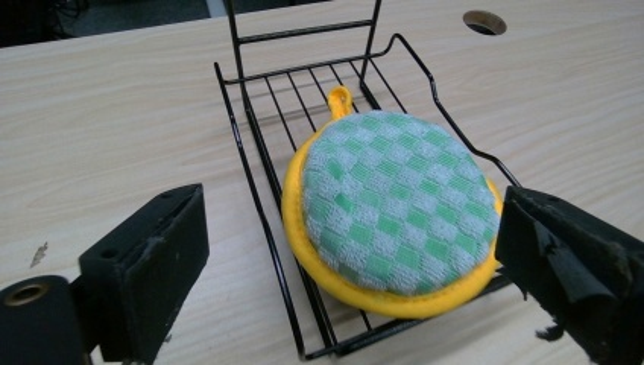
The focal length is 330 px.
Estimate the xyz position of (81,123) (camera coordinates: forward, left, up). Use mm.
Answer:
(252, 186, 45)

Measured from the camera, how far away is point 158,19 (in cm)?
134.4

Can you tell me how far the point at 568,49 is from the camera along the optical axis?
0.35 meters

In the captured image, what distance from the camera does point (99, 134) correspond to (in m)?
0.25

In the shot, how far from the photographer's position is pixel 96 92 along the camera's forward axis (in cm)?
27.0

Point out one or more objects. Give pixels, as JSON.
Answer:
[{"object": "round pot holder", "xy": [395, 204]}]

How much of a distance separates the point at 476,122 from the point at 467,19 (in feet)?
0.56

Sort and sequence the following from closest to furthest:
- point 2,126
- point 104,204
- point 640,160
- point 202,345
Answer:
point 202,345, point 104,204, point 2,126, point 640,160

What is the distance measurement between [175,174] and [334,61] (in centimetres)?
14.9

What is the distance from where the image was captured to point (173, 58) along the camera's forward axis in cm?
29.8

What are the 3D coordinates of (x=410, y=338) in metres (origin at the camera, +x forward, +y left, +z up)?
(0.188, -0.051, -0.089)

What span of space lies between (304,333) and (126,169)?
167 millimetres

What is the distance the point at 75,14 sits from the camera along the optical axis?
1.32 m

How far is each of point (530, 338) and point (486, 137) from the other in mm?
153

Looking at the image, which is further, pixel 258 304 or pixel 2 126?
pixel 2 126

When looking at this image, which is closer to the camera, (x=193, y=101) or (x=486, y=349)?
(x=486, y=349)

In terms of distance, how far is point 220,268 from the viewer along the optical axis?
0.660 feet

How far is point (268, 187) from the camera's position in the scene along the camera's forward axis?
0.768 ft
